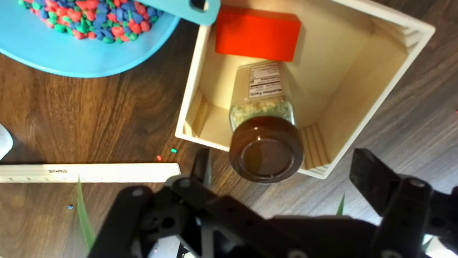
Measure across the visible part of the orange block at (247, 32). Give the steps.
Real size ≈ 6.0 cm
Edge pixels: (216, 28), (298, 39)
Apparent size = √((298 − 216)² + (39 − 28)²) = 83 px
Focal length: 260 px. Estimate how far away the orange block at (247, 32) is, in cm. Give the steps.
Depth = focal length × real size / apparent size = 260 × 6.0 / 83 = 18.8 cm
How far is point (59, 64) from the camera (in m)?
0.183
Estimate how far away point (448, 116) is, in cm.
25.1
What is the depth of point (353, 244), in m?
0.083
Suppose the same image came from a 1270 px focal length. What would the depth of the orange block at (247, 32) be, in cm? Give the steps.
Depth = focal length × real size / apparent size = 1270 × 6.0 / 83 = 91.8 cm
